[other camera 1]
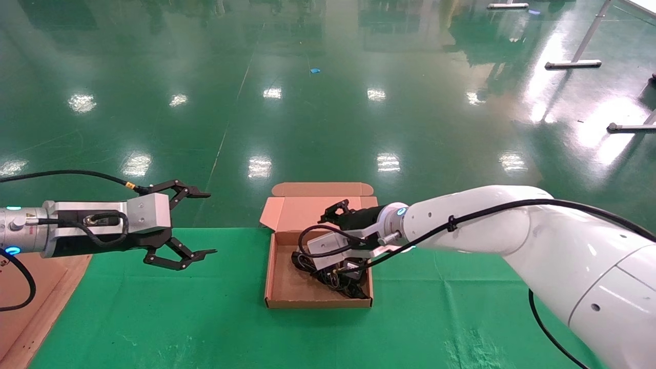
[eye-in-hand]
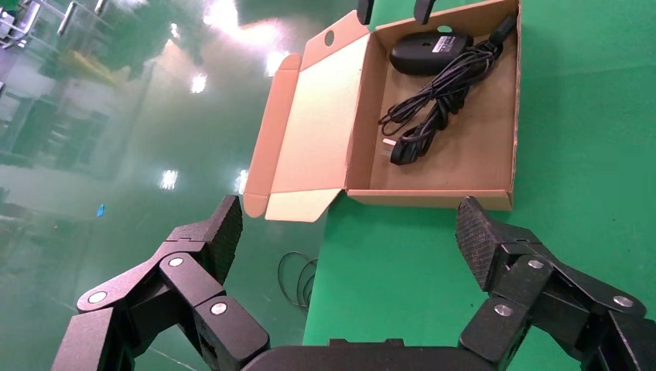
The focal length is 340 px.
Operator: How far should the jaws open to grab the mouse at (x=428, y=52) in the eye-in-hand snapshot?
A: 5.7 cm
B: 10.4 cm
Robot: A
